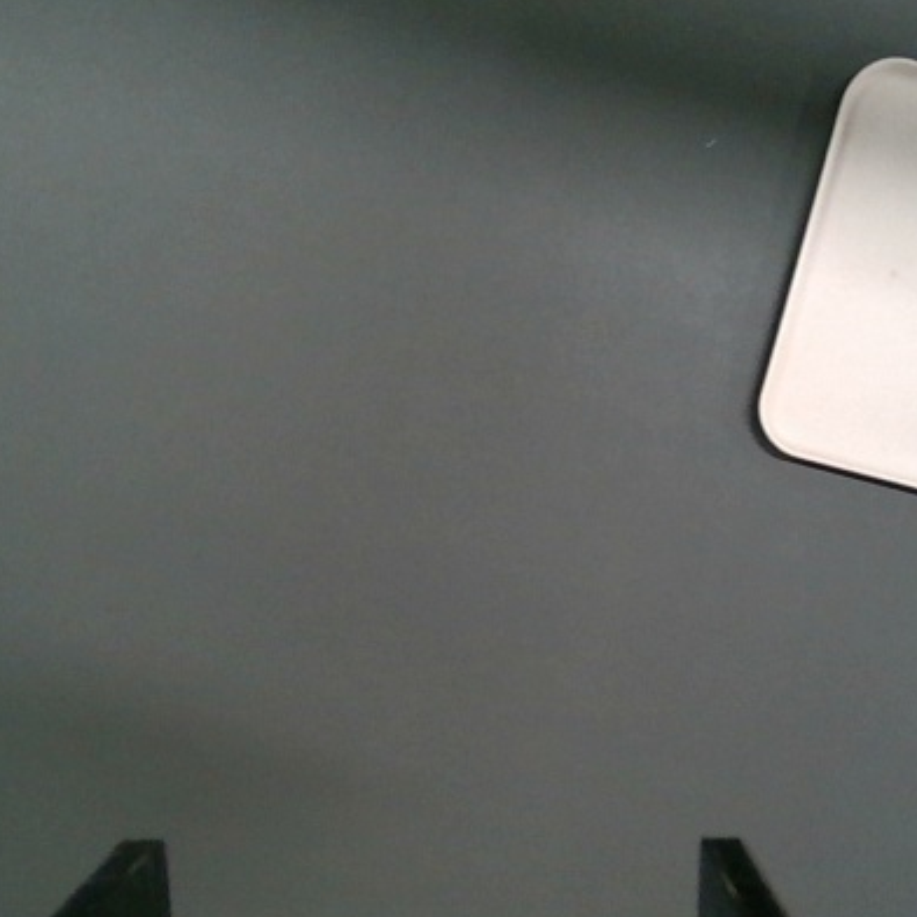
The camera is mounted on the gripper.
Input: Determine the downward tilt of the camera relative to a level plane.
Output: 88 degrees
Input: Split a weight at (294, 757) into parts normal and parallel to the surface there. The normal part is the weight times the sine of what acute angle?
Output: 90 degrees
